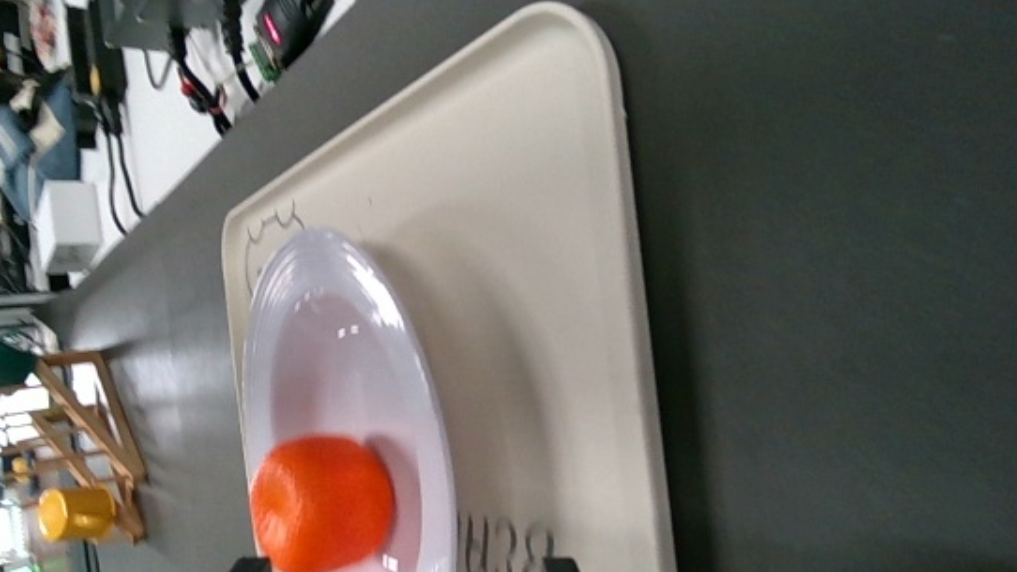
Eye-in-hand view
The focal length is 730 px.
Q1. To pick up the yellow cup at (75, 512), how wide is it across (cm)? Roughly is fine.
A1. 6 centimeters

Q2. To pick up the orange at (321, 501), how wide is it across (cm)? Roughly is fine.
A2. 7 centimeters

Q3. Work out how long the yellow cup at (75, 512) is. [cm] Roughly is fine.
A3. 9 centimeters

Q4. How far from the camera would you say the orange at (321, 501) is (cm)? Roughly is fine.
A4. 33 centimeters

